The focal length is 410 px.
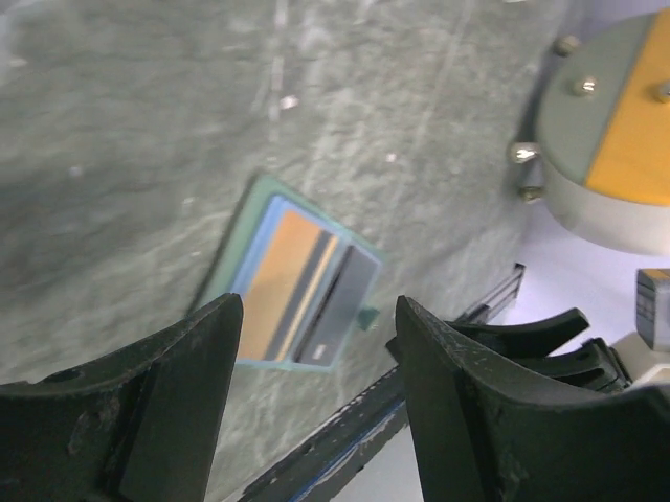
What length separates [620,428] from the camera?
0.037 m

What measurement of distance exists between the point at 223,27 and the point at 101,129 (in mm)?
66

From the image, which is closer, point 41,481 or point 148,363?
point 41,481

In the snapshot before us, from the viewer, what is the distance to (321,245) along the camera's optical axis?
27.0 centimetres

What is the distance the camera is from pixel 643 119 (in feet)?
1.374

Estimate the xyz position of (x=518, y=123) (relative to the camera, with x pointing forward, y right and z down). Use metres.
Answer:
(0.500, 0.227, -0.160)

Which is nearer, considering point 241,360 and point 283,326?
point 241,360

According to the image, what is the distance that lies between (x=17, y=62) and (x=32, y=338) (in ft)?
0.311

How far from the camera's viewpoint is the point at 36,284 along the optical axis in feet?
0.477

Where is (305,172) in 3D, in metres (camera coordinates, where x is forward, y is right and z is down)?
(0.235, -0.016, -0.047)

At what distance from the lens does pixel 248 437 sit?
276mm

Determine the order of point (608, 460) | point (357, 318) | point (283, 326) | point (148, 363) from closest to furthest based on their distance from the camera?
point (608, 460) → point (148, 363) → point (283, 326) → point (357, 318)

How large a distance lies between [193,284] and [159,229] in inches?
1.39

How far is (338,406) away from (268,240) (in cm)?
20.1

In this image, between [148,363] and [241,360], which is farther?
[241,360]

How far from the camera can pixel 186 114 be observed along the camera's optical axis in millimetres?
169

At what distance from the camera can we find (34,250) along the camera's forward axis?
141mm

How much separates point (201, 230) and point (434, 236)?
27.2cm

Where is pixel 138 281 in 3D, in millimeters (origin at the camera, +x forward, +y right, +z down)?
(176, -84, 12)

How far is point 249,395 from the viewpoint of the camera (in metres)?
0.262

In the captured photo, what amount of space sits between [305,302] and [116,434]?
0.686 ft

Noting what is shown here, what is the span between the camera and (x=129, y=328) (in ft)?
0.590

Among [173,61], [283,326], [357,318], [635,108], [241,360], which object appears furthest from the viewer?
[635,108]
